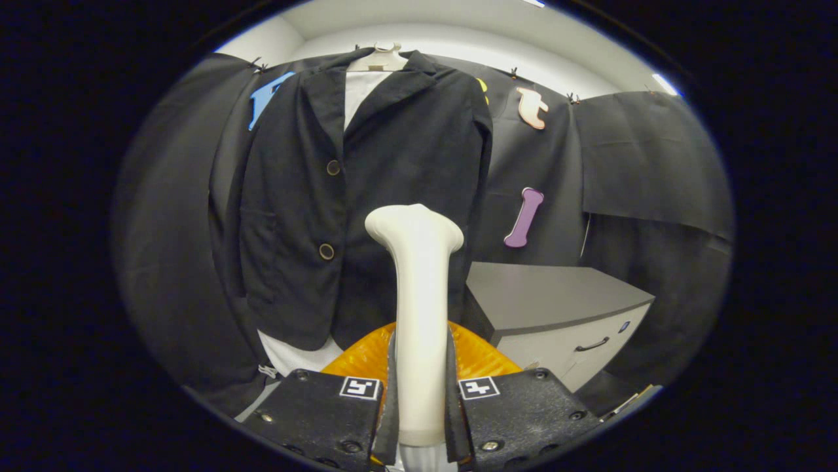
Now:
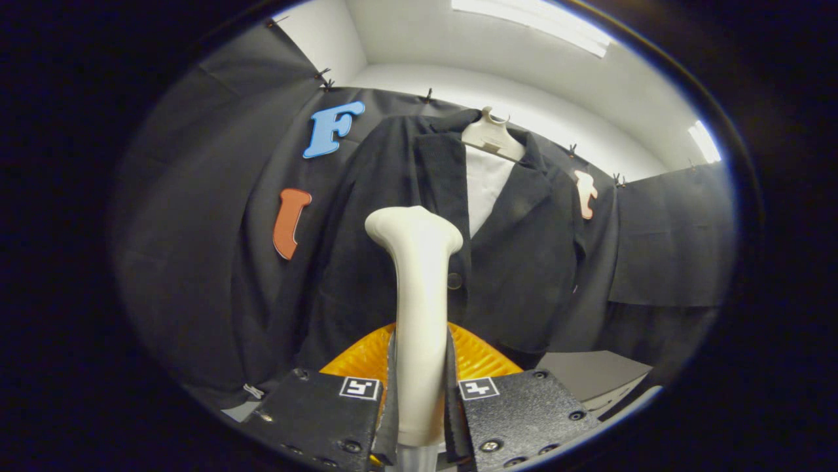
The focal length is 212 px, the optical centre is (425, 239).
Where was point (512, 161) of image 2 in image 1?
[392, 71]
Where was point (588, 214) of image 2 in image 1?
[539, 124]
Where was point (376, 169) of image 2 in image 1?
[276, 110]
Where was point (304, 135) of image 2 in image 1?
[246, 114]
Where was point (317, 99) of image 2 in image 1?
[253, 82]
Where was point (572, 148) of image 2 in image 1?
[513, 71]
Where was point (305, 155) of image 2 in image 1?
[250, 128]
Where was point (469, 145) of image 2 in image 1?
[351, 72]
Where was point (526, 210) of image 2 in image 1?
[400, 99]
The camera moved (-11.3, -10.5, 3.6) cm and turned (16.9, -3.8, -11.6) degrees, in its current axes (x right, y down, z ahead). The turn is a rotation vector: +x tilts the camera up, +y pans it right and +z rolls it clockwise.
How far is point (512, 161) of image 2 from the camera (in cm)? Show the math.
In image 1: (392, 71)
Lens distortion: too large to triangulate
Depth by eye ≈ 29.0 cm
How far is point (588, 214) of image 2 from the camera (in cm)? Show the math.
In image 1: (539, 124)
Lens distortion: too large to triangulate
Depth by eye ≈ 76.8 cm
